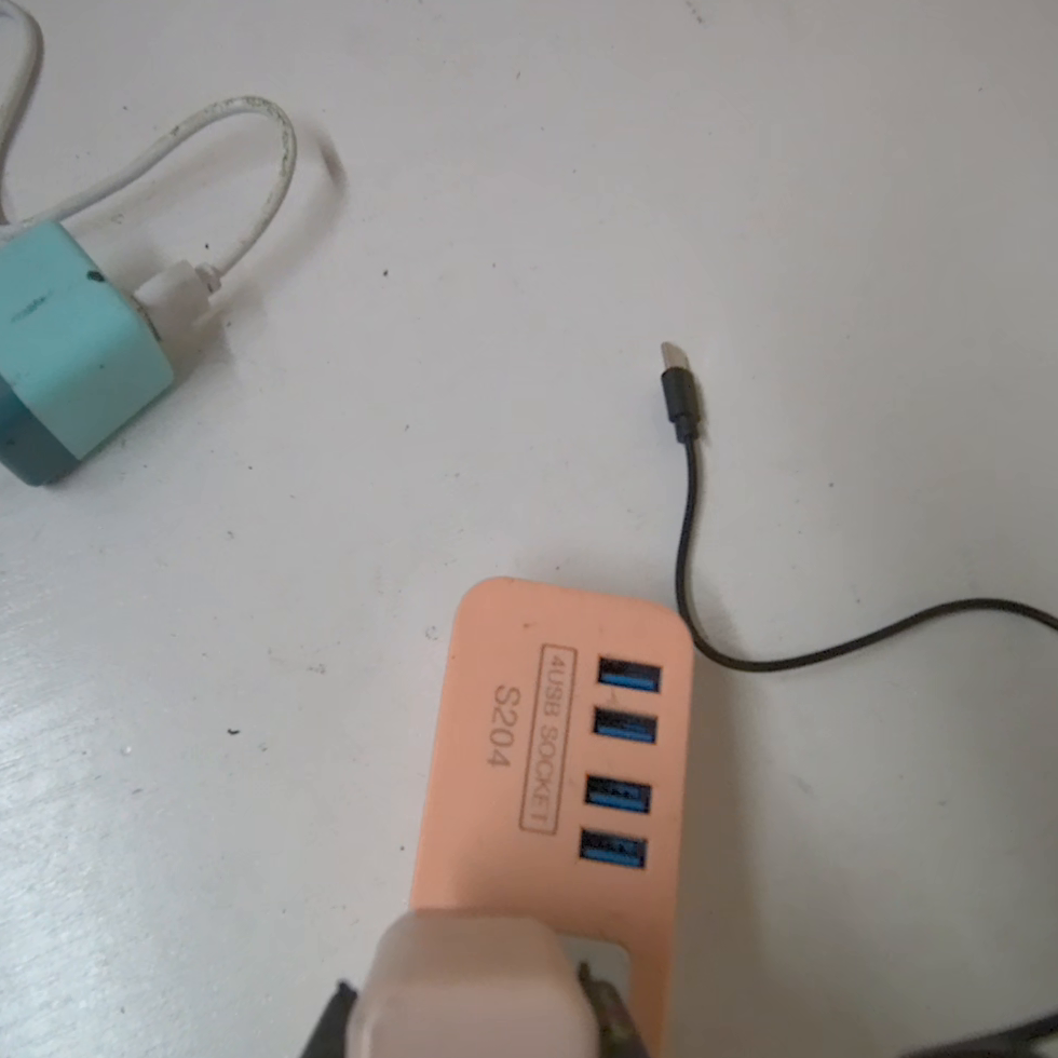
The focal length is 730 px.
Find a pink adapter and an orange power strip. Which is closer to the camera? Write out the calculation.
Pink adapter: pixel (472, 1030), depth ≈ 7.2 cm
Orange power strip: pixel (537, 760), depth ≈ 14.0 cm
Compare the depths: 7.2 < 14.0
Closer to the camera: pink adapter
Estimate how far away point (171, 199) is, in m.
0.206
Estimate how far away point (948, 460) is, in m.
0.190
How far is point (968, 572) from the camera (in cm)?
18.3
